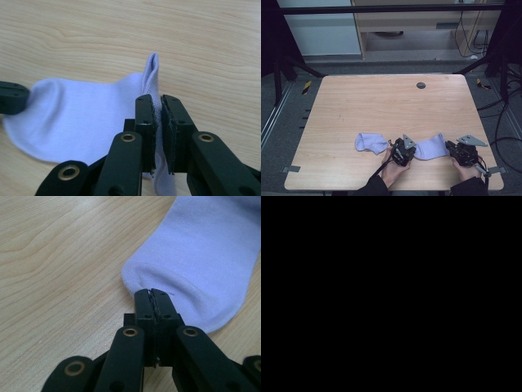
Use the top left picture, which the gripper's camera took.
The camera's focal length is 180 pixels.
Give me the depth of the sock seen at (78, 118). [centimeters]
16.0 centimeters
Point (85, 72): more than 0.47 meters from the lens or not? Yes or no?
No
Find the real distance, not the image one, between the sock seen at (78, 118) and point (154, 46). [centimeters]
11.7 centimeters
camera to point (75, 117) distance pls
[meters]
0.160 meters
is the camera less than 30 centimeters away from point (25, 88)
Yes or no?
Yes
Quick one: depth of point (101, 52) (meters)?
0.211 meters
